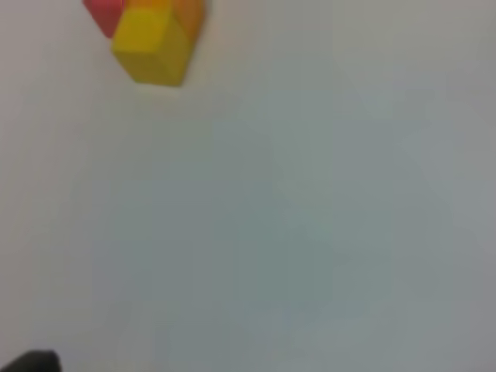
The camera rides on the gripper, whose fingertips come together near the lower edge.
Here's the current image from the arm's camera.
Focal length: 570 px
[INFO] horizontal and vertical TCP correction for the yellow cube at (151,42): 80 mm left; 36 mm up
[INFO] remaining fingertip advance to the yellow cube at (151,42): 333 mm
